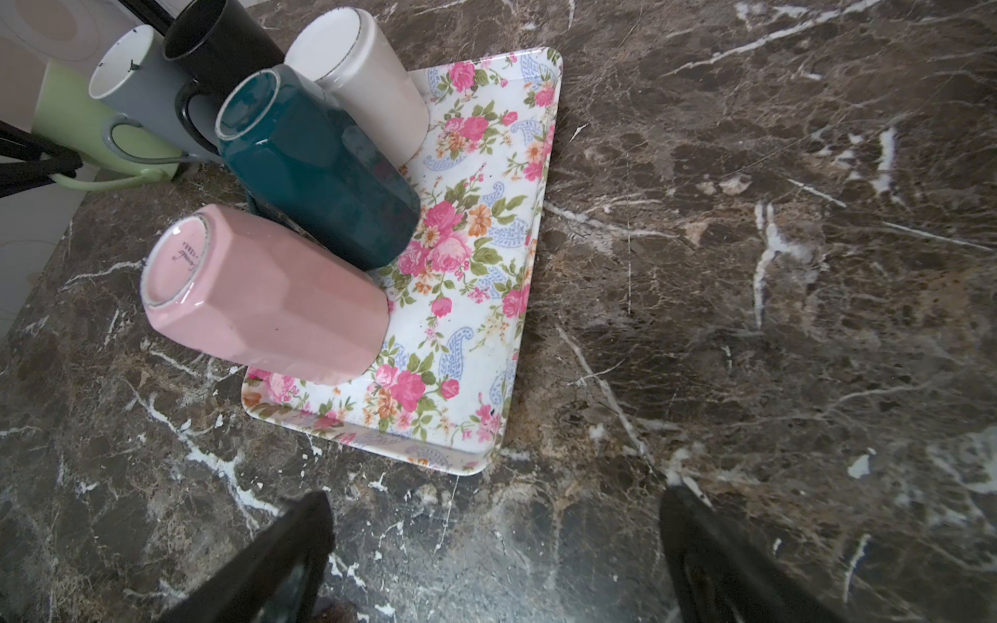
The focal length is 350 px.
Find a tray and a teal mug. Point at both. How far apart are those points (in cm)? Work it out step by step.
Tray: pixel (423, 411), depth ≈ 22.6 cm
Teal mug: pixel (306, 161), depth ≈ 19.5 cm
Offset in the image plane ≈ 15.2 cm
Depth offset = 22.6 - 19.5 = 3.1 cm
Straight-line distance = √(offset in the image plane² + depth offset²) = √(15.2² + 3.1²) = 15.5 cm
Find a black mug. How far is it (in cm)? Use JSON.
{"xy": [216, 42], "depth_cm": 29.6}
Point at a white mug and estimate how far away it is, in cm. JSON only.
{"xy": [340, 53], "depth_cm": 23.6}
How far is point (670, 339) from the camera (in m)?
0.195
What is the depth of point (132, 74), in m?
0.304
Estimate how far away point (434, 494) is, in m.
0.211
